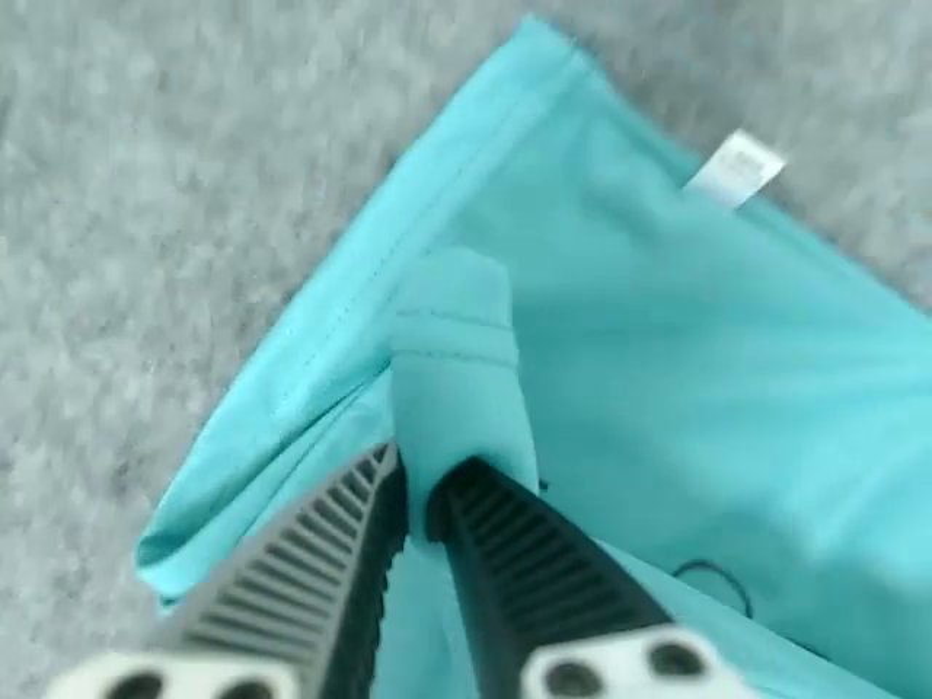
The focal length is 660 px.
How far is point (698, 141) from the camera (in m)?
0.152
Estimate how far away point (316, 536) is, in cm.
9.8
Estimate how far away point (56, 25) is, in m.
0.130
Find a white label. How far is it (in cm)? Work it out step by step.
Location: (734, 162)
Edge pixels: (712, 153), (758, 192)
Size in the image = sqrt((758 - 712)**2 + (192 - 153)**2) = 60 px
True size ~ 1.4 cm
Depth = focal length * true size / size in the image = 660 * 1.4 / 60 = 15.4 cm
